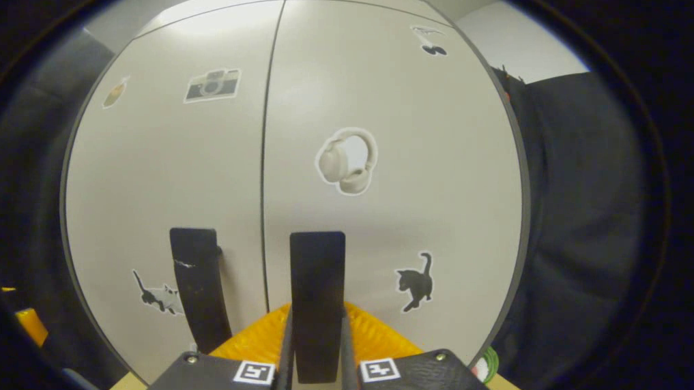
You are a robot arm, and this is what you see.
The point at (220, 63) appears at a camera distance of 12.8cm.
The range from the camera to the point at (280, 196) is 13.0cm.
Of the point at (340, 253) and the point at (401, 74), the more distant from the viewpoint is the point at (401, 74).
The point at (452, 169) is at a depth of 15.5cm.
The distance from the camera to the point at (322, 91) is 14.1cm.
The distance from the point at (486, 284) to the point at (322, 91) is 22.9cm.
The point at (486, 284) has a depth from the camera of 15.8cm.
